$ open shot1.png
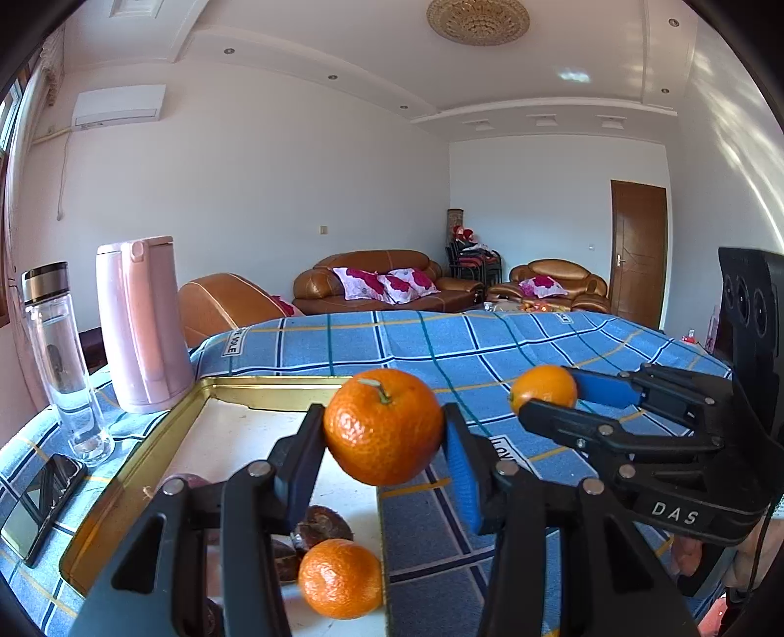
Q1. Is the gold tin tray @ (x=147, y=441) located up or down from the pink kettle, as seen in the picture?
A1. Down.

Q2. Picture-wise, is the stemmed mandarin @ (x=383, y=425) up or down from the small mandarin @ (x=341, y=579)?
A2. Up.

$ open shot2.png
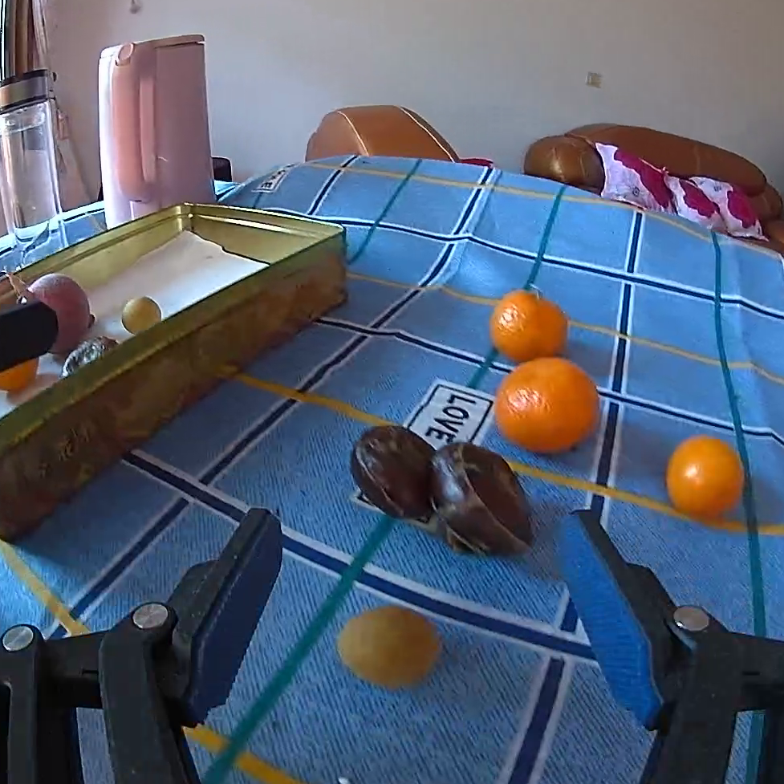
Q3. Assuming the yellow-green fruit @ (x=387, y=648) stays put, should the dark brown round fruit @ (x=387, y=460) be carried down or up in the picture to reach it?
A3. Down.

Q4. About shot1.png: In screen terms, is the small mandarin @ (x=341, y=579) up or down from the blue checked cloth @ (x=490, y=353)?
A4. Down.

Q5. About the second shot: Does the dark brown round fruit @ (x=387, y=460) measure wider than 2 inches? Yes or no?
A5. No.

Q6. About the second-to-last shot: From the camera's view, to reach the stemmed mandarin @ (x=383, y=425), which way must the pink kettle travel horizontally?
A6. Right.

